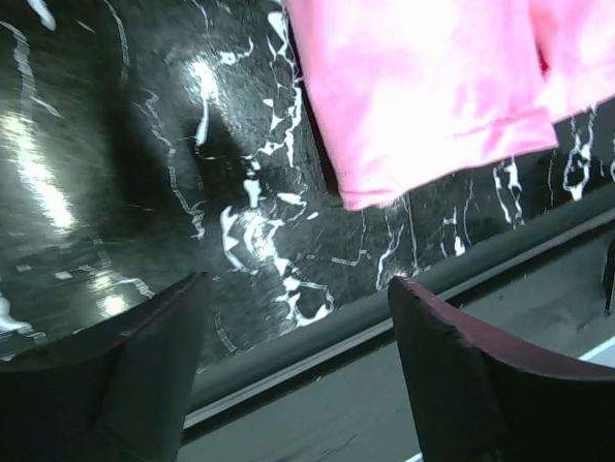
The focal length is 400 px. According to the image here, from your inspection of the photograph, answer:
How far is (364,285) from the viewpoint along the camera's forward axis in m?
0.243

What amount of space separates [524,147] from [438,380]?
165mm

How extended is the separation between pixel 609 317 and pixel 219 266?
351 millimetres

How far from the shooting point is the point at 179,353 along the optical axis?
4.60 inches

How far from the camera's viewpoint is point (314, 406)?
0.849 feet

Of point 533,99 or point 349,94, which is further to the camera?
point 533,99

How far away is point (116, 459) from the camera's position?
7.8cm

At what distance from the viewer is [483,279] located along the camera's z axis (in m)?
0.286

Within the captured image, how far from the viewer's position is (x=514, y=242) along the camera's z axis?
284mm

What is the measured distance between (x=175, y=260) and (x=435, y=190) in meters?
0.152

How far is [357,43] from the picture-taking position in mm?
181

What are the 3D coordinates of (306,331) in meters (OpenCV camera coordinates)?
(-0.001, 0.059, 0.238)

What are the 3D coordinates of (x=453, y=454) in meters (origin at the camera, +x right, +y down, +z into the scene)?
(0.034, 0.052, 0.092)

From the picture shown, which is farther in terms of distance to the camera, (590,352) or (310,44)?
(590,352)

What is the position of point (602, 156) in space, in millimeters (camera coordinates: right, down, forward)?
(209, -53, 285)

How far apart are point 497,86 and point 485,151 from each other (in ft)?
0.112

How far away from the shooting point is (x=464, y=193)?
24.8 cm

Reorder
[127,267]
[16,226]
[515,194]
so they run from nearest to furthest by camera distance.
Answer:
[16,226] < [127,267] < [515,194]

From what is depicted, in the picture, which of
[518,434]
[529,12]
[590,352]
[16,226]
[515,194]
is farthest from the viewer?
[590,352]

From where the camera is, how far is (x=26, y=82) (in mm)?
149

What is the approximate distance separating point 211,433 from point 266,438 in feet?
0.120

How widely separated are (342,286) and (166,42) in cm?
15.3
